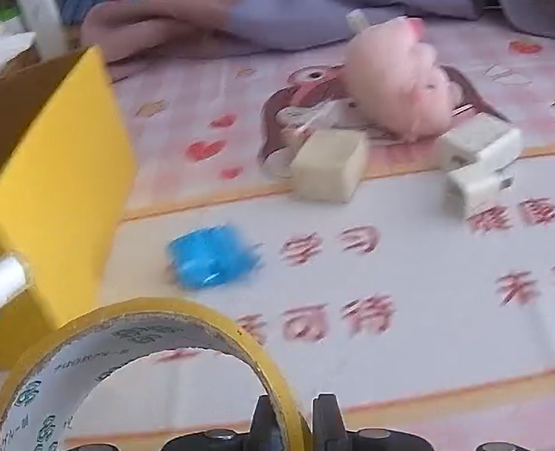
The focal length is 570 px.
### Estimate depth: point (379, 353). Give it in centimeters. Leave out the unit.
29.0

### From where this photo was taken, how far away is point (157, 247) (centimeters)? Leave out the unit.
39.1

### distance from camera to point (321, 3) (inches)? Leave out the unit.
23.8

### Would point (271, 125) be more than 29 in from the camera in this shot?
No

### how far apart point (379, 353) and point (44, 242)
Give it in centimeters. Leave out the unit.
19.3

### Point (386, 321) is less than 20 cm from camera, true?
No

